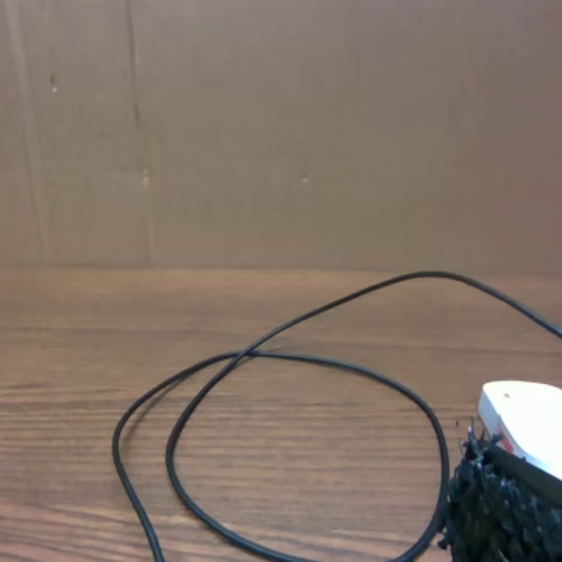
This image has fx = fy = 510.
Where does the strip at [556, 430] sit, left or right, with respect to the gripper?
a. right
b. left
a. right
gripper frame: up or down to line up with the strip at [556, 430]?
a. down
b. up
a. down
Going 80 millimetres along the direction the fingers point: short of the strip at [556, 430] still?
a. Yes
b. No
a. Yes
